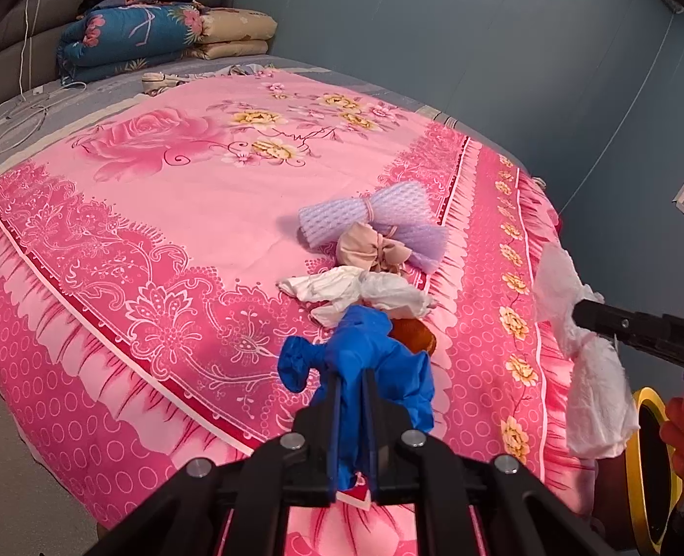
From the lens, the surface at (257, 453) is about 68 mm away.
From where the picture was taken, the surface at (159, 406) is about 165 mm away.
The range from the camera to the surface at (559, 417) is 259 mm.
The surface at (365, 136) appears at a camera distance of 631 mm.
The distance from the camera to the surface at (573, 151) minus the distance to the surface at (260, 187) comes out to 801 mm.
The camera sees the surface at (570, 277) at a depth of 170 mm.
